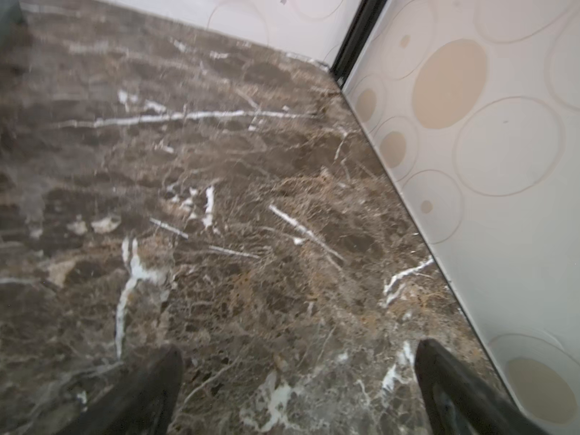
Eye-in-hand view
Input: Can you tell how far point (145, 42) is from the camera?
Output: That's 11.8 in.
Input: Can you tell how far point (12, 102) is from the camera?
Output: That's 7.9 in.
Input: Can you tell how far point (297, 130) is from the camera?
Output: That's 12.3 in.
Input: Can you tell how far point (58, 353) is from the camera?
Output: That's 5.3 in.
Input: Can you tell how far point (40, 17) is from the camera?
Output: That's 10.3 in.
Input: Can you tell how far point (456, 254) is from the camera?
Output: That's 12.6 in.
